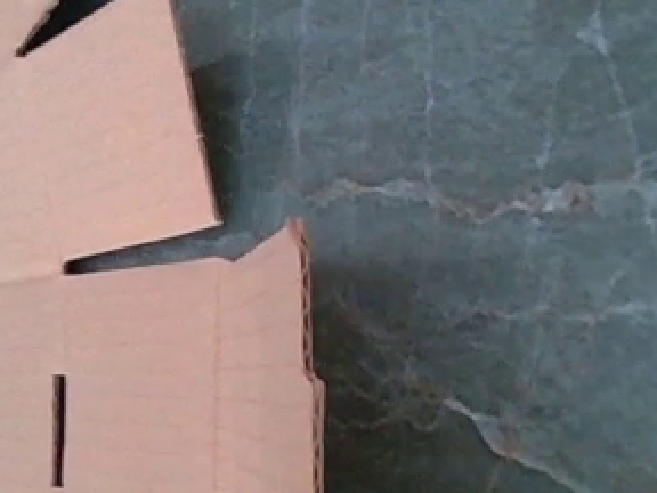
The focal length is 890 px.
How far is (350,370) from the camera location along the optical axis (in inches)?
4.40

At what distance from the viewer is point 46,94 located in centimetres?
15.8

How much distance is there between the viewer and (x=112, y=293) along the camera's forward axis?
0.484ft

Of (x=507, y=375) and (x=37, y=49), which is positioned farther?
(x=37, y=49)

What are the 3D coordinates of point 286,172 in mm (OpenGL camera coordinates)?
(-6, 10, -124)

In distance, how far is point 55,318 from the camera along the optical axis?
0.159 m

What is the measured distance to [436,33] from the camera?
0.353 feet

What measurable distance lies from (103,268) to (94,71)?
0.108ft

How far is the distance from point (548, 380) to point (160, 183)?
0.231 ft

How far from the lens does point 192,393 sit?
129mm

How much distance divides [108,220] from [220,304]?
0.033 m

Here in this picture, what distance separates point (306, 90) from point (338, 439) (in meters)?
0.047

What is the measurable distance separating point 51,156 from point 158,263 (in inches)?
1.27

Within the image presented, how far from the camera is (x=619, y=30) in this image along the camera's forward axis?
91mm

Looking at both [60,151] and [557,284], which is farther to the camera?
[60,151]

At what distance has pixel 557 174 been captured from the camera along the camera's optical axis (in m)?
0.094

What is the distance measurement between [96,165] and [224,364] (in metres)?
0.046

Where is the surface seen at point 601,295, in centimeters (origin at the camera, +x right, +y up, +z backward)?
(2.7, -0.5, -8.9)

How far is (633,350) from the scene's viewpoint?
8.6 cm

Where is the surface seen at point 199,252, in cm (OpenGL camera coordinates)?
(-2.0, -0.1, -13.6)
